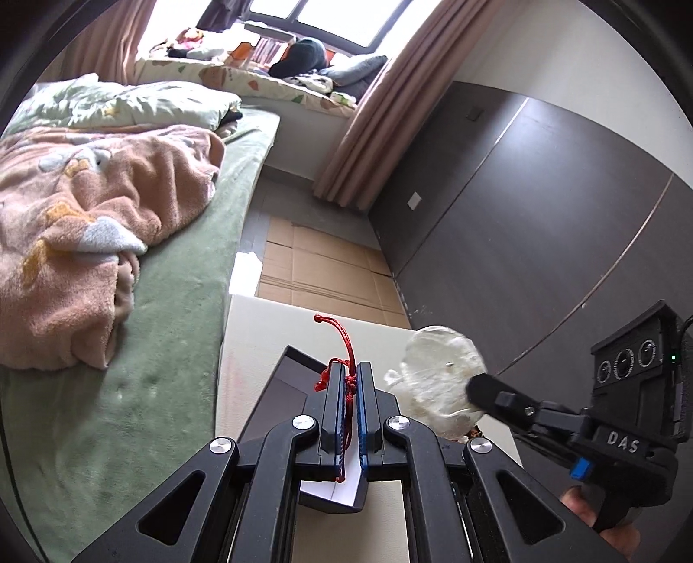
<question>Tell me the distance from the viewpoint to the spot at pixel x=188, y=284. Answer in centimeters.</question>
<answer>Looks like 27.6 cm.</answer>
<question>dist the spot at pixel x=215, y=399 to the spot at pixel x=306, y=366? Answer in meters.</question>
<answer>It comes to 0.094 m.</answer>
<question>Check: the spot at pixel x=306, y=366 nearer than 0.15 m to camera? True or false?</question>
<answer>false</answer>
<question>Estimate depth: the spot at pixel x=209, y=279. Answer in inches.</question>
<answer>11.8 in.</answer>
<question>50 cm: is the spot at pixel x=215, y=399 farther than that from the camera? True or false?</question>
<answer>false</answer>
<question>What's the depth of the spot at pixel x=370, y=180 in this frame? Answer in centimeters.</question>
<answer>Somewhere near 156.2 cm.</answer>
